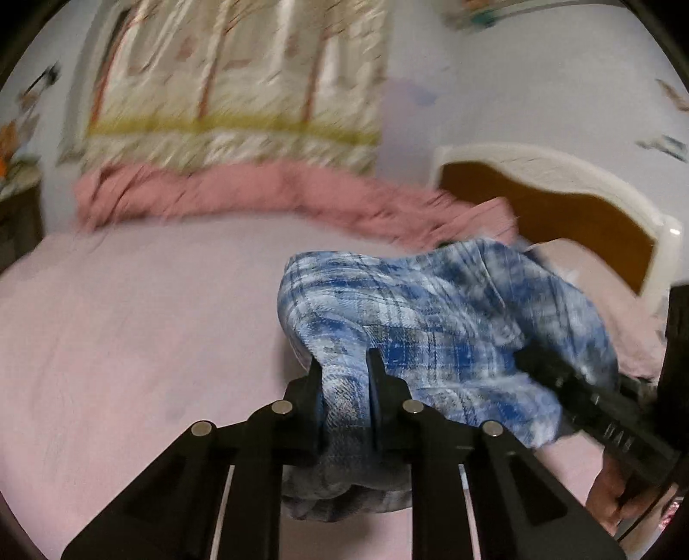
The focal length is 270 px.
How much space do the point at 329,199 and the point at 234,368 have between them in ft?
2.58

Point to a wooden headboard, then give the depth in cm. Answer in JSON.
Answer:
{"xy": [556, 215], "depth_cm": 83.7}

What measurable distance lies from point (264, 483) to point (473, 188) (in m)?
1.53

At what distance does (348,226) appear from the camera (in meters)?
0.89

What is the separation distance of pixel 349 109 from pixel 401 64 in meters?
0.52

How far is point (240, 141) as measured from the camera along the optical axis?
3.213 ft

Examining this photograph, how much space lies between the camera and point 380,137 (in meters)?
1.31

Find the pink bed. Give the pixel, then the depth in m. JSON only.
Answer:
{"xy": [143, 327], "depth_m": 0.311}

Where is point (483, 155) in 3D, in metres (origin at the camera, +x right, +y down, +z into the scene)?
(0.767, -0.718, 1.175)

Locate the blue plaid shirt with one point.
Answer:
[435, 327]

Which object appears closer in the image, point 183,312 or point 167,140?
point 183,312

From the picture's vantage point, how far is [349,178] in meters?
0.99

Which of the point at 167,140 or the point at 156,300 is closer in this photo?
the point at 156,300

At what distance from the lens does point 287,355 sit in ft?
1.07

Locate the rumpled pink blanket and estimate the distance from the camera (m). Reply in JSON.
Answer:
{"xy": [241, 193], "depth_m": 0.889}

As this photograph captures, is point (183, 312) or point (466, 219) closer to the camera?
point (183, 312)

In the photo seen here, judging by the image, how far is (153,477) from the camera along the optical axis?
40 millimetres

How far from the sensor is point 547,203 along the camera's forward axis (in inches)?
34.24

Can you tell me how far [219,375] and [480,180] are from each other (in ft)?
4.75

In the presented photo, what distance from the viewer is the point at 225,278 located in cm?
49.4

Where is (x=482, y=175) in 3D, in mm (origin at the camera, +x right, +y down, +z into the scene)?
(748, -601, 1191)
